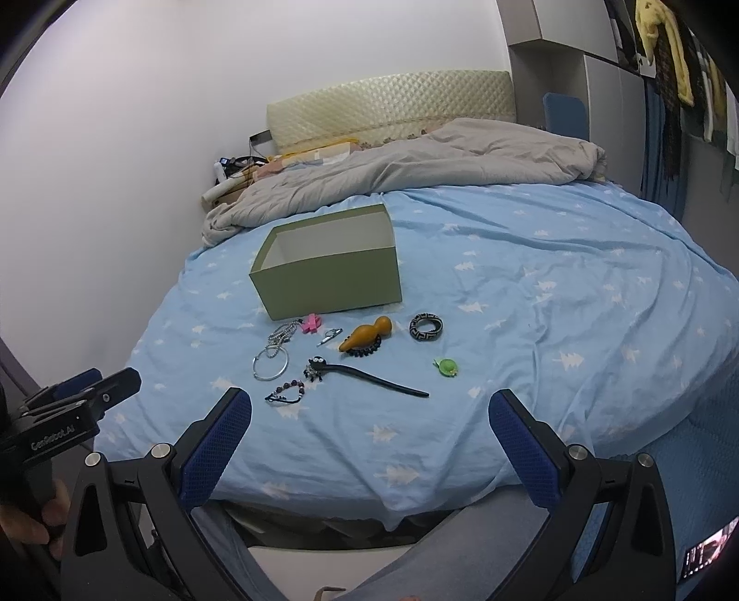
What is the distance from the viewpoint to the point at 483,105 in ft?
4.894

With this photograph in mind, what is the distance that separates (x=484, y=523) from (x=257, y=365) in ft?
1.314

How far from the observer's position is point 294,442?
12.53 inches

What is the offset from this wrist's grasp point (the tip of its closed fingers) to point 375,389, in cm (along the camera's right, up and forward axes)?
(1.0, -6.6, 22.2)

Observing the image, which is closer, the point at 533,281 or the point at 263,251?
the point at 533,281

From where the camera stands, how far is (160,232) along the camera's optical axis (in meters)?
1.178

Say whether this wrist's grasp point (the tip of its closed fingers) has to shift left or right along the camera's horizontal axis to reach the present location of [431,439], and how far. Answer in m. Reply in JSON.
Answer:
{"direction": "right", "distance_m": 0.071}

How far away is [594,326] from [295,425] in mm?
456

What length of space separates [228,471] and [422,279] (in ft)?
1.474

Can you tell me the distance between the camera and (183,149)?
1.301 m

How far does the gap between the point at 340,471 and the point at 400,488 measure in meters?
0.072

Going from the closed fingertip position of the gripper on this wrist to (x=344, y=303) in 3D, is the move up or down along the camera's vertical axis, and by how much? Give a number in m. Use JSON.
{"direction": "up", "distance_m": 0.046}

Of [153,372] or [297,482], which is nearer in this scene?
[297,482]

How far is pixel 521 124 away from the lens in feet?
5.096

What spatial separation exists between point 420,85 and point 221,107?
146.7 cm

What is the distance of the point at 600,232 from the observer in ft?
1.694

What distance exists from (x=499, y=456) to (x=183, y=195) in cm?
186.0

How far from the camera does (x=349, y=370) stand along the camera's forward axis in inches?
14.80

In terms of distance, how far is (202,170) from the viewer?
4.993 ft

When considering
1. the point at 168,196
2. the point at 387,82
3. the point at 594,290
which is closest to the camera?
the point at 594,290

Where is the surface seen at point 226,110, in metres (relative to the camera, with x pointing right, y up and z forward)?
(-1.064, 1.499, 1.563)

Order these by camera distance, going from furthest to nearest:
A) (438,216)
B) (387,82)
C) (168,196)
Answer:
(387,82) > (168,196) > (438,216)

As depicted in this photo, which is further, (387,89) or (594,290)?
(387,89)

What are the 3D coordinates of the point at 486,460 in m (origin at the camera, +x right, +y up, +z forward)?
(0.131, -0.165, 0.260)

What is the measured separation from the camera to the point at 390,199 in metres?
0.845

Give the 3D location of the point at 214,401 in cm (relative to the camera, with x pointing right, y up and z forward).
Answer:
(-23.8, -14.4, 38.2)

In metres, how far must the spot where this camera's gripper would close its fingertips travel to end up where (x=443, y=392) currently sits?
0.230
